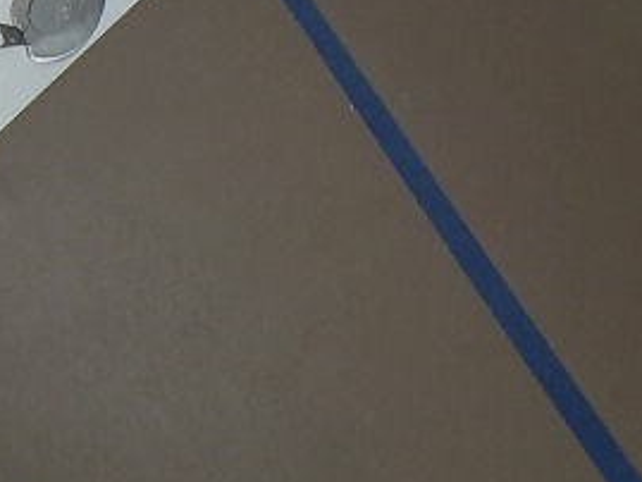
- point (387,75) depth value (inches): 16
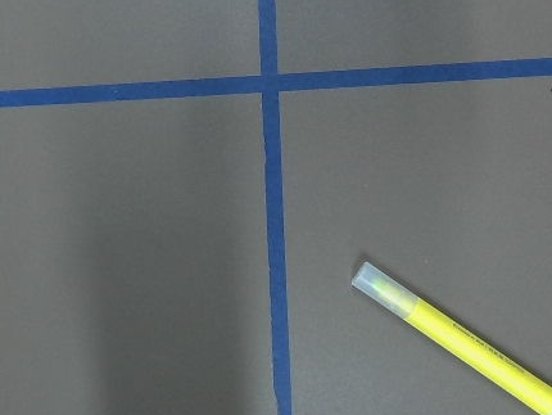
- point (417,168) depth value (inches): 13
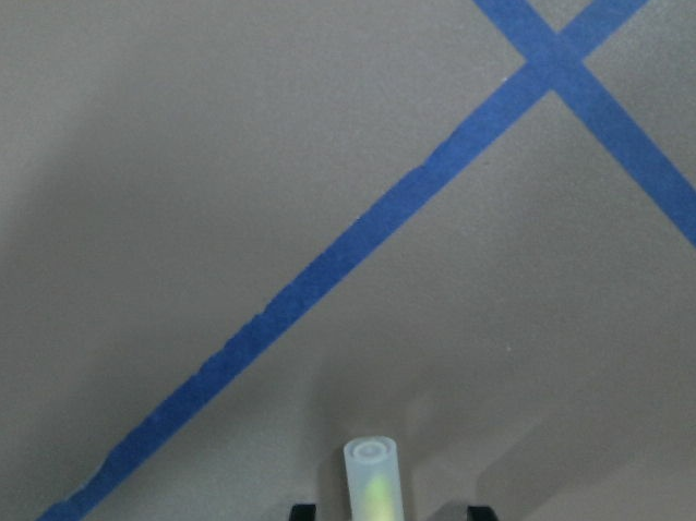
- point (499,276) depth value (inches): 6
